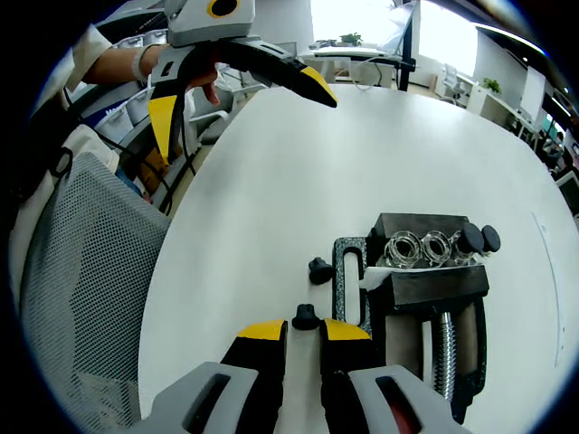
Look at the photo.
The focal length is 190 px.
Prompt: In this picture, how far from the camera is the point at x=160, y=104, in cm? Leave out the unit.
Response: 7.8

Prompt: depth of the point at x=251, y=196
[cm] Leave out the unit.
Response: 19.1

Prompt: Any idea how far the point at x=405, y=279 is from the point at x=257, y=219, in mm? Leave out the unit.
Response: 133

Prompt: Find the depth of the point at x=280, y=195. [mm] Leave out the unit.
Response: 187

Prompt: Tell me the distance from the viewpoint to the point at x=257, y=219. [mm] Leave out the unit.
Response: 174

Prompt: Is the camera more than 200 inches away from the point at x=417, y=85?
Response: no

